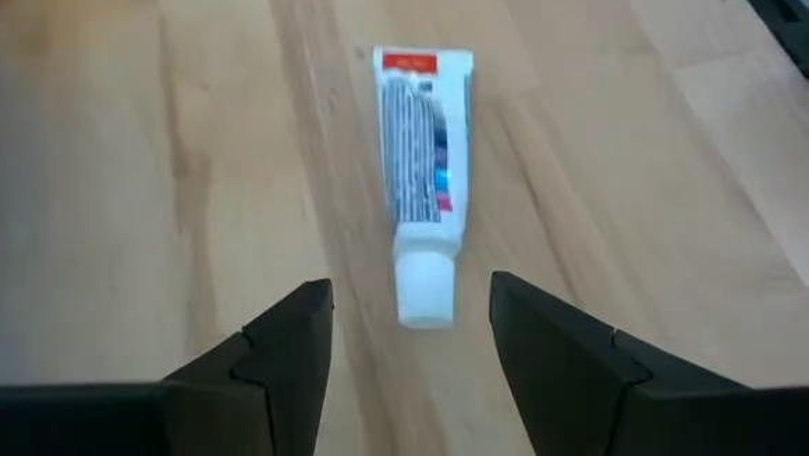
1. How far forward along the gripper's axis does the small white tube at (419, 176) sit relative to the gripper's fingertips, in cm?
3.8 centimeters
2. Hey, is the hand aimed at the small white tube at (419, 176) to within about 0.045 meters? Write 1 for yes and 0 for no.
1
